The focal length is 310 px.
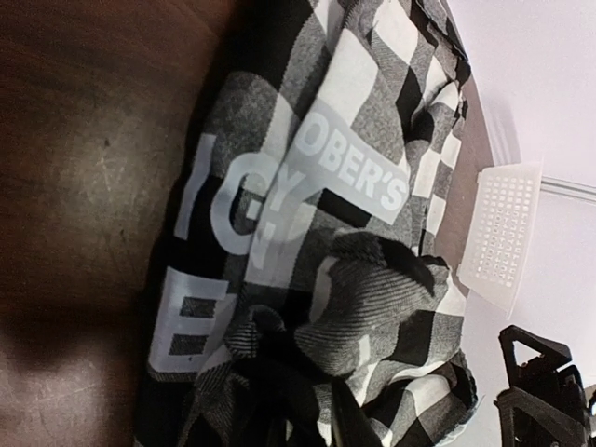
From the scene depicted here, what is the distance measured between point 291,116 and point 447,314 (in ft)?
0.571

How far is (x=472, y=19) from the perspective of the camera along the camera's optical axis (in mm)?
280

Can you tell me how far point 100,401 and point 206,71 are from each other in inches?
4.78

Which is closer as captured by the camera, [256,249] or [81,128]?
[81,128]

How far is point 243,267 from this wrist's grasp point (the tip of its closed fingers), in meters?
0.049

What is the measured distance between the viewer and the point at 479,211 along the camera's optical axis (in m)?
0.450

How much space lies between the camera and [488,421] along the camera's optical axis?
1.944 ft

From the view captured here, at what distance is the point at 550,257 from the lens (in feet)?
1.988

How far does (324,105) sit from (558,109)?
1.606 ft

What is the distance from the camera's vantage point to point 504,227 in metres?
0.408

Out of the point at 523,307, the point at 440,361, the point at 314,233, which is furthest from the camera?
the point at 523,307

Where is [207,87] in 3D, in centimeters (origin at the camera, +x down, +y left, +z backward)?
(-4.9, 3.3, -9.4)

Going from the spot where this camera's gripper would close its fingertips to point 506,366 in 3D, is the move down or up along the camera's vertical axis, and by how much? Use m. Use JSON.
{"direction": "down", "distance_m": 0.069}

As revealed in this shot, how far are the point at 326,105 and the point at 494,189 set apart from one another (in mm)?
434

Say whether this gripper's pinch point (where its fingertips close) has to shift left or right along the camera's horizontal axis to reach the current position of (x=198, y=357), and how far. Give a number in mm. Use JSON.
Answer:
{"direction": "left", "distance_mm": 38}

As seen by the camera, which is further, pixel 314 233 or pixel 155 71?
pixel 314 233

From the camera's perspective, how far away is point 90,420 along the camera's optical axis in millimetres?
81

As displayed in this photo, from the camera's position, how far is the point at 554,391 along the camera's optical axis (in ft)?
0.609

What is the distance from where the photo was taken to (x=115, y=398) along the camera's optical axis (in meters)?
0.088

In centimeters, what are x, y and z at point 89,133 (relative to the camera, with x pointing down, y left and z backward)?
(-2.8, 6.0, -6.9)

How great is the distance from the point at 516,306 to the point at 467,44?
2.003ft

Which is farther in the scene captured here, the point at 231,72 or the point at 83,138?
the point at 231,72

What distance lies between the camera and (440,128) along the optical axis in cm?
22.0

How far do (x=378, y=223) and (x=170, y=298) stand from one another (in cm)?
10.6

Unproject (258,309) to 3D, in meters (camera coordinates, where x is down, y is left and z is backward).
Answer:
(0.028, 0.017, -0.111)

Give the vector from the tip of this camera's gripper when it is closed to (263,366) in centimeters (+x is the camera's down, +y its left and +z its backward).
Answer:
(-0.8, 1.5, -0.5)

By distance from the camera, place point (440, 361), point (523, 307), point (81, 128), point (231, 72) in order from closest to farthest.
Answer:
1. point (81, 128)
2. point (231, 72)
3. point (440, 361)
4. point (523, 307)
